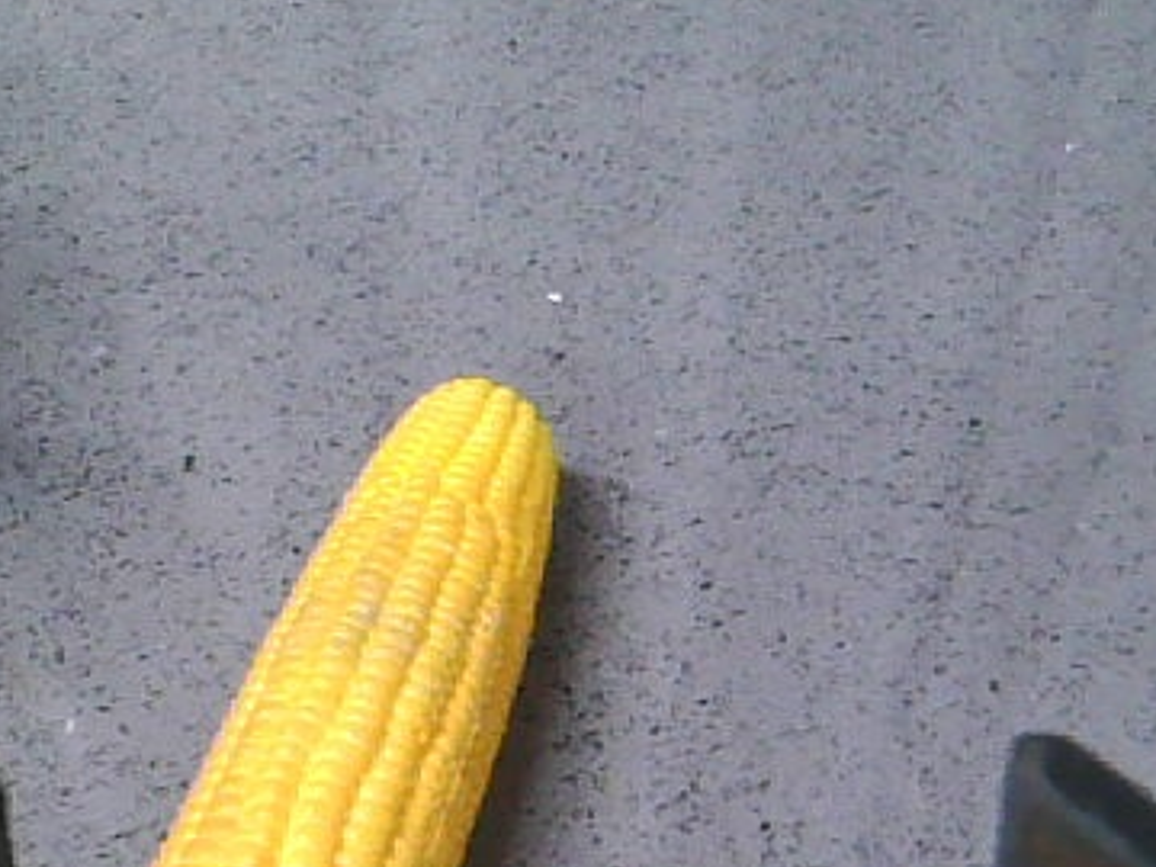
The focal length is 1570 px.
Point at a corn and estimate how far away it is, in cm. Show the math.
Position in the image: (358, 724)
Edge pixels: (234, 705), (484, 798)
Apparent size = √((484 − 234)² + (798 − 705)²) = 267 px
Physical size ≈ 4.8 cm
Depth = focal length × physical size / apparent size = 1570 × 4.8 / 267 = 28.2 cm
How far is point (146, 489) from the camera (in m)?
0.37
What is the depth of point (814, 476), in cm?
37.5
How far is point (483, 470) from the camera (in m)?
0.32
